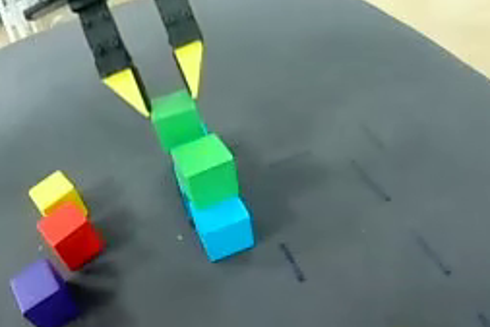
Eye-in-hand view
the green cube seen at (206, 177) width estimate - 3.3 cm
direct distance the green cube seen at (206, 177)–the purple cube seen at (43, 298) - 12.0 cm
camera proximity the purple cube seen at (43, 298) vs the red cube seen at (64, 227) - The purple cube
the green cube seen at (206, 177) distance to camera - 23.4 cm
